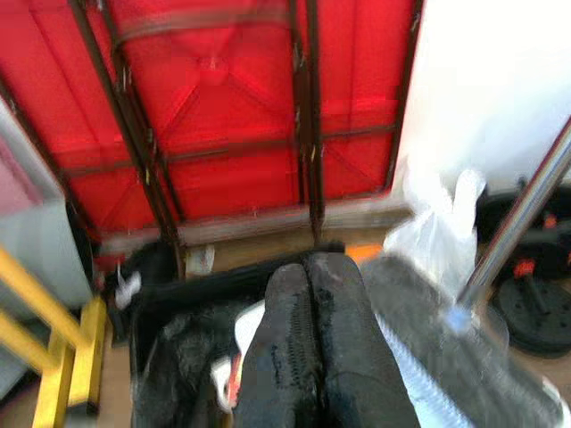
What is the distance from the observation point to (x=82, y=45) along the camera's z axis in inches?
26.56

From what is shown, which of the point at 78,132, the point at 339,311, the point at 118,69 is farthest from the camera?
the point at 78,132

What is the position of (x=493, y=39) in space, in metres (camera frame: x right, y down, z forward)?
(0.480, -0.408, 0.850)

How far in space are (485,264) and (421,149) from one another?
0.728m

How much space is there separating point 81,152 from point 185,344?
492 mm

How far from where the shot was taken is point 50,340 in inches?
35.93

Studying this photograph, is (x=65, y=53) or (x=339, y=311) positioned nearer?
(x=339, y=311)

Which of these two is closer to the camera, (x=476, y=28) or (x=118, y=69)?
(x=118, y=69)

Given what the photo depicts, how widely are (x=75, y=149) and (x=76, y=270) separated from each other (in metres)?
0.277

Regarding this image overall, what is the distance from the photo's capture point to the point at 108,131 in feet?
2.625

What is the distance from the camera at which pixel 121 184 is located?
896 mm

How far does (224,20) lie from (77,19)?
0.241 meters

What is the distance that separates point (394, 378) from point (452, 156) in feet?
3.657

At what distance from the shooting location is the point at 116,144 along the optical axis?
0.822 meters

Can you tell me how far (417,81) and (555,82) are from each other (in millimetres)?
386

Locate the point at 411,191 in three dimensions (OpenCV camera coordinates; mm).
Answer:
(340, -61, 1010)

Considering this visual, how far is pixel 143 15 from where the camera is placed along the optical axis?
65.2 centimetres

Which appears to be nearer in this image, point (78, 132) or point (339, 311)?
point (339, 311)

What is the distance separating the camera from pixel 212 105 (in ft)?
2.584

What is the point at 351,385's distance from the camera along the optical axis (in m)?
0.067

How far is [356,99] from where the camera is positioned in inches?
32.87

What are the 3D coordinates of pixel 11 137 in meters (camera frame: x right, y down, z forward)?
(-0.645, -0.175, 0.838)

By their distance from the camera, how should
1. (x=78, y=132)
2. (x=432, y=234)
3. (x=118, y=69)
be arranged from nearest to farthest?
(x=118, y=69) < (x=78, y=132) < (x=432, y=234)
